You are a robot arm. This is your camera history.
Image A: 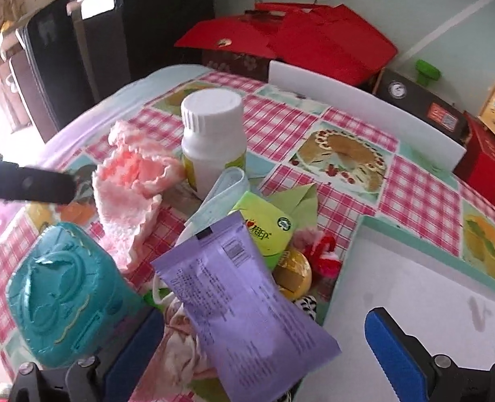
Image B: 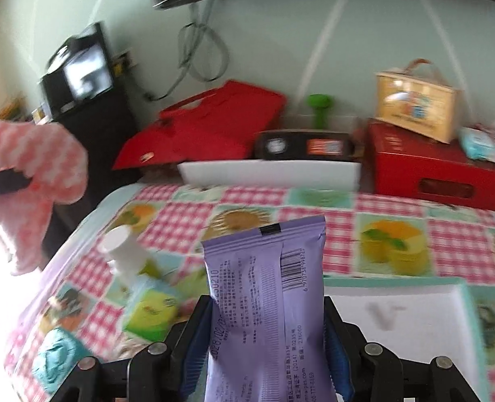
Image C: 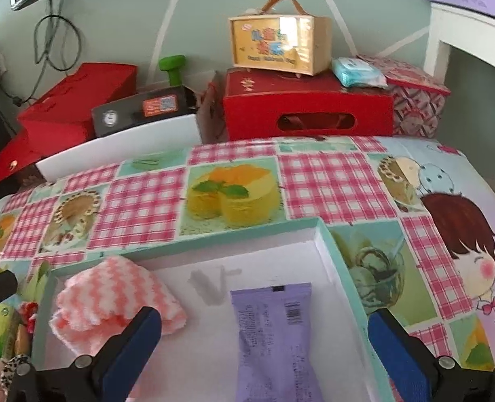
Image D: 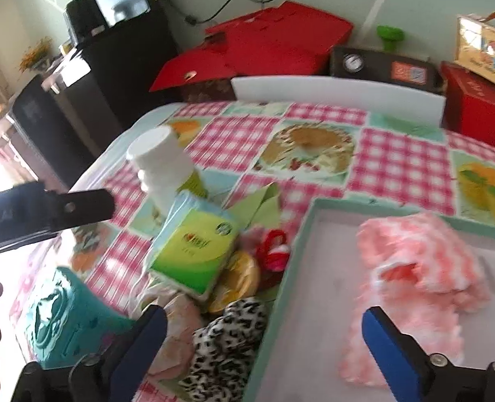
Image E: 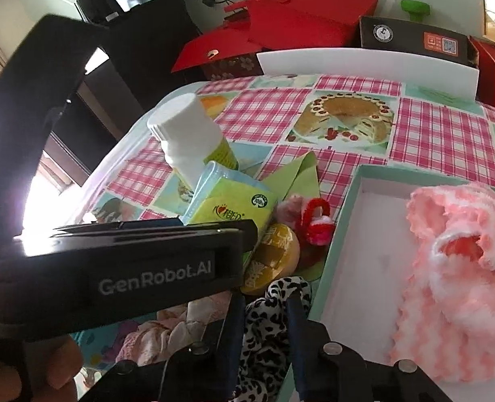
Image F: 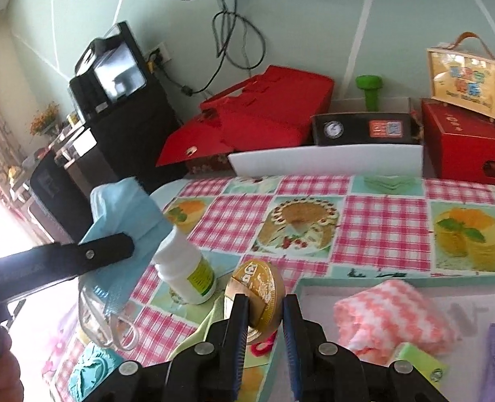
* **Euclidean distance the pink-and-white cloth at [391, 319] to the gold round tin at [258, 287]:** 113 millimetres
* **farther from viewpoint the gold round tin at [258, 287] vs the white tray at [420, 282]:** the white tray
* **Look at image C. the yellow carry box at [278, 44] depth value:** 437 millimetres
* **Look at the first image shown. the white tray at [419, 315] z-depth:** 166 millimetres
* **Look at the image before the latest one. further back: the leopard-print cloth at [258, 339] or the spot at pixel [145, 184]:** the spot at pixel [145, 184]
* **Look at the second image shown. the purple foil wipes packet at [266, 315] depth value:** 90 millimetres
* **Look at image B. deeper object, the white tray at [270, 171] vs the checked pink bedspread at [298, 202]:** the white tray
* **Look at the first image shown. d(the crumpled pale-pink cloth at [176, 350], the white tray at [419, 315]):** 202 millimetres
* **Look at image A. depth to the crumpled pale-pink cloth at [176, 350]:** 115 millimetres
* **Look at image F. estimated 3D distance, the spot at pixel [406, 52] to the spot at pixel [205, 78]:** 628 millimetres
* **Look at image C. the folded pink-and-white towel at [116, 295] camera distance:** 148 millimetres
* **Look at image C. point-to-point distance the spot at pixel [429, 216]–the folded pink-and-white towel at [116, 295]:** 318 millimetres
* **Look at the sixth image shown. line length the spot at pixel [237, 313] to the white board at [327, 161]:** 395 millimetres
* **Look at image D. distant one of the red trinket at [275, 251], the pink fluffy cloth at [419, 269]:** the red trinket
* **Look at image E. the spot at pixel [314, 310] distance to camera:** 120 millimetres
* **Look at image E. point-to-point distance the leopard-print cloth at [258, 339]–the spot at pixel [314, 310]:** 34 millimetres
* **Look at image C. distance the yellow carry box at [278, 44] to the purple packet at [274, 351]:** 519 millimetres
